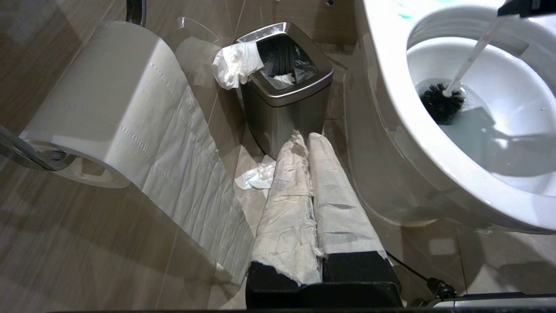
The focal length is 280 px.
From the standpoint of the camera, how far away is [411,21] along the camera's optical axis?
20.03 inches

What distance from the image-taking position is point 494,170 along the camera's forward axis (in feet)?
1.661

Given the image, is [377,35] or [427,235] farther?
[427,235]

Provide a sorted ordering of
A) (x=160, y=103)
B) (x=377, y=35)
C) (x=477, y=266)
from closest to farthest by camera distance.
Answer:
(x=160, y=103)
(x=377, y=35)
(x=477, y=266)

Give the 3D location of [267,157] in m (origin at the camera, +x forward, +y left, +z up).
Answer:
(0.839, 0.029, 0.008)

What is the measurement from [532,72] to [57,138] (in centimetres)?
73.4

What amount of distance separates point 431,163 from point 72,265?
42.7 centimetres

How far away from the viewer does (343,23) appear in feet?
3.607

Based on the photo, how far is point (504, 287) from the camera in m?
0.674

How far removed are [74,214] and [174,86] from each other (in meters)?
0.163

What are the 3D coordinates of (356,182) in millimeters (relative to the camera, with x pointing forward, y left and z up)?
(802, -222, -63)

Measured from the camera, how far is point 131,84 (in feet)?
0.608

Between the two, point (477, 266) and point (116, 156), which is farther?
point (477, 266)

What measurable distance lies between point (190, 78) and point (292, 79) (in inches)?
14.10

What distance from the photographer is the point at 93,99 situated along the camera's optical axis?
0.566ft

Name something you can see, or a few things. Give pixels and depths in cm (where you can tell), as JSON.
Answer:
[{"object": "toilet paper roll", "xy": [109, 108], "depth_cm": 17.2}, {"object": "toilet brush handle", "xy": [471, 54]}]

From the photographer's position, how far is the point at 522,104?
0.541 meters

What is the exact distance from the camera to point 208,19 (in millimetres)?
540
